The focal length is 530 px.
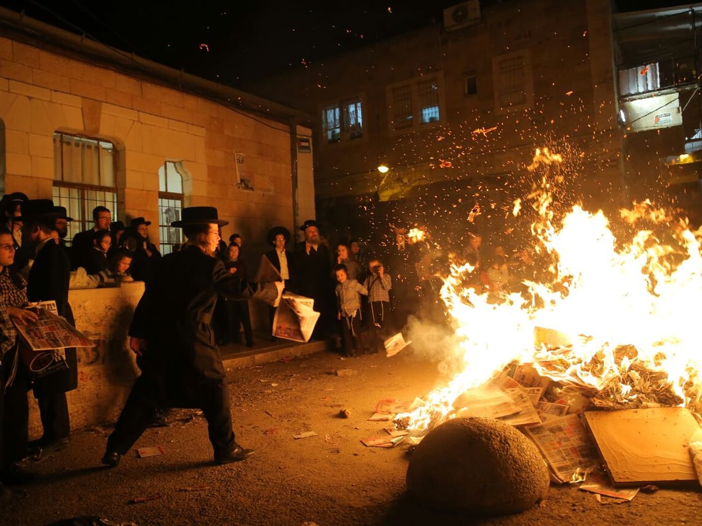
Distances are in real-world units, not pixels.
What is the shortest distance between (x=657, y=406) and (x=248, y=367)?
6.45 metres

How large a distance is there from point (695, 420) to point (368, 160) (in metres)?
16.5

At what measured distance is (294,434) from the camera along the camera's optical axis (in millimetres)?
5680

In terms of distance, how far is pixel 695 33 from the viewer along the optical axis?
1686cm

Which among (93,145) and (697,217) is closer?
(93,145)

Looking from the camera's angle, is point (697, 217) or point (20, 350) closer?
point (20, 350)

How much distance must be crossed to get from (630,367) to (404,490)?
282cm

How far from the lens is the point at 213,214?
16.3ft

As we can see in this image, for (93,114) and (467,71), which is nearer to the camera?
(93,114)

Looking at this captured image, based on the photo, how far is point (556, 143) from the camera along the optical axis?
17162 millimetres

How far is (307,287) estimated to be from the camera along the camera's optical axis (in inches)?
454

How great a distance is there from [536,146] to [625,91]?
4000mm

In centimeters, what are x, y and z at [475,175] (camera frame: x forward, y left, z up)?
(1823, -424, 298)

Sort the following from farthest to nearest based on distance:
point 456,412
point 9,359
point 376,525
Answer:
1. point 456,412
2. point 9,359
3. point 376,525

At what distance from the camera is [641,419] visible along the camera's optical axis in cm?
465

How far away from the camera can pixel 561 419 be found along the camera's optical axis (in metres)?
4.87

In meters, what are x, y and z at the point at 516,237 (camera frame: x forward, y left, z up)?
(16.83, -5.20, 0.80)

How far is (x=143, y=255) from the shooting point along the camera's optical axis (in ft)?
30.9

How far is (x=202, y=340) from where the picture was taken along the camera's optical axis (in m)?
4.67

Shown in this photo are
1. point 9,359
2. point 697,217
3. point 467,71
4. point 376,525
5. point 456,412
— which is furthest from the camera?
point 697,217

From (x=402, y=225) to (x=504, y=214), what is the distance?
3624 millimetres

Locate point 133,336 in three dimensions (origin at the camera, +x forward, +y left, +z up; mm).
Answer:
(4891, 2001, -673)

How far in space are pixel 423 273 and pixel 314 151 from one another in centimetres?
1075
